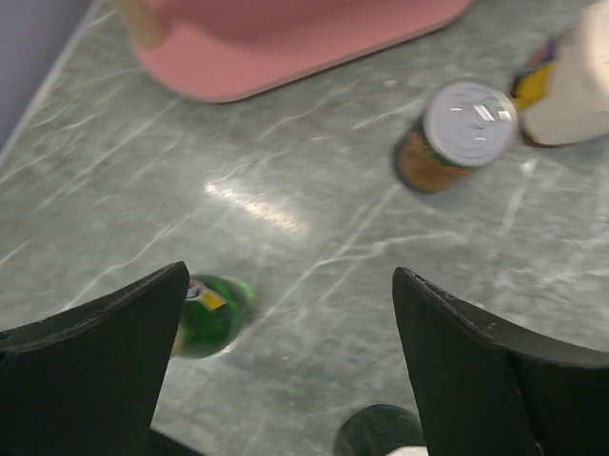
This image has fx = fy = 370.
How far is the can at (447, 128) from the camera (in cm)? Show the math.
True size ~ 6.3 cm
Opposite edges: (429, 104), (477, 168)
Size in the image = sqrt((477 - 429)**2 + (168 - 104)**2) = 80 px
Depth = focal length * true size / size in the image = 370 * 6.3 / 80 = 29.1 cm
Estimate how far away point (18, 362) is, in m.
0.06
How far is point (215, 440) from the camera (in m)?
0.36
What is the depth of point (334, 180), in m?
0.40
